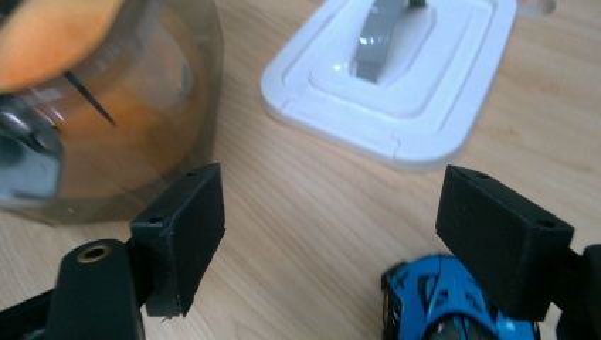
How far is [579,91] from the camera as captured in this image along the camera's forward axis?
0.785ft

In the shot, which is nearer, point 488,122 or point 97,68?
point 97,68

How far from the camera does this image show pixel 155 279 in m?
0.066

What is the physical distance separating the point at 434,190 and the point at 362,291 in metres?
0.083

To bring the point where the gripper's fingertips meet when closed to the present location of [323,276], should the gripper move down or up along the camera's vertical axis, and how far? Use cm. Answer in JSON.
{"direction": "down", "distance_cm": 5.7}

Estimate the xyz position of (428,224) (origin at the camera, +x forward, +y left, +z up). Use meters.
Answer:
(0.193, -0.081, -0.035)

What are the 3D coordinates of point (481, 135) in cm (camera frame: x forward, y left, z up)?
(22.5, -13.3, 2.5)

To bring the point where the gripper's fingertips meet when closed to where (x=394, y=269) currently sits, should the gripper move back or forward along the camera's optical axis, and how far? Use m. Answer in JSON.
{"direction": "forward", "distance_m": 0.061}

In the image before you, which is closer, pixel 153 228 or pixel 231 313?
pixel 153 228

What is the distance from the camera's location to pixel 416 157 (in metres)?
0.209

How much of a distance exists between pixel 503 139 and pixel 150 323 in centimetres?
26.2

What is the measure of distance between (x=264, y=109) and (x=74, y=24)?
0.155 m

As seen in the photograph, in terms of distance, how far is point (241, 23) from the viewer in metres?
0.322

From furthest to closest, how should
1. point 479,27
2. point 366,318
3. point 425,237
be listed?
point 479,27 > point 425,237 > point 366,318

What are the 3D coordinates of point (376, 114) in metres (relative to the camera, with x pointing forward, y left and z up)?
(0.232, -0.057, 0.042)

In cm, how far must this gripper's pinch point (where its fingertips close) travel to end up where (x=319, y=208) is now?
9.4

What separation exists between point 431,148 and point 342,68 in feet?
0.332

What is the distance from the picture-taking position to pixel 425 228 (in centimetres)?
19.2

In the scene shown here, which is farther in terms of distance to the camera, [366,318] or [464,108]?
[464,108]

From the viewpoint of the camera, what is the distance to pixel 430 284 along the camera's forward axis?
155 mm

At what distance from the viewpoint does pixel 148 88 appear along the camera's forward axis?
14.4 cm

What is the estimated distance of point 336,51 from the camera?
272 millimetres

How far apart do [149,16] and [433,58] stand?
22.2cm

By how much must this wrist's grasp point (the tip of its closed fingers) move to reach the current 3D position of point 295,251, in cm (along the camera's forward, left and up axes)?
(7.9, 1.2, -4.4)

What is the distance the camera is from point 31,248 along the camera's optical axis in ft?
0.679

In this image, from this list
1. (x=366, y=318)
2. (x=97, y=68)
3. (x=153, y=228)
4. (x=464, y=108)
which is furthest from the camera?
(x=464, y=108)

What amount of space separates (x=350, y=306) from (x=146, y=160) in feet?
0.453
